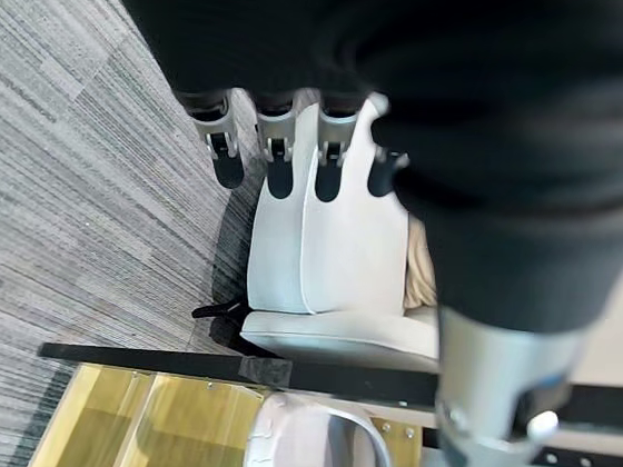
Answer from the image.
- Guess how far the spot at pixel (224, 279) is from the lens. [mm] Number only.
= 788
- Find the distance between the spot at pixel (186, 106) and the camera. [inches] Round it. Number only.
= 4
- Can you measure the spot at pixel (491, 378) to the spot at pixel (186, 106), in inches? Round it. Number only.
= 4
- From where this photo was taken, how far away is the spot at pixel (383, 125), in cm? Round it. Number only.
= 6
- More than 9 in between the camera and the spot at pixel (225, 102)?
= Nope.
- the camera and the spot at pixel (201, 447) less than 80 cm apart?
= Yep.
